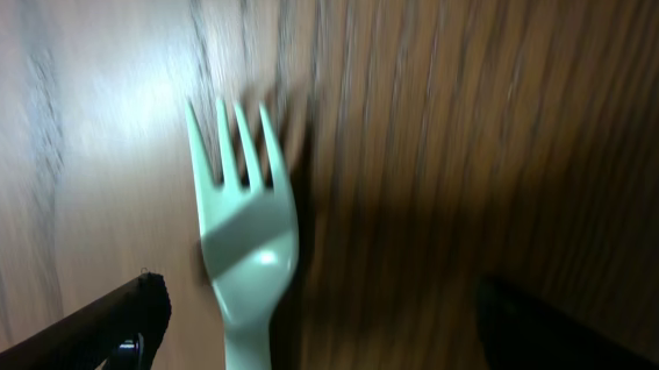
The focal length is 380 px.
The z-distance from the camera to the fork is 9 centimeters.
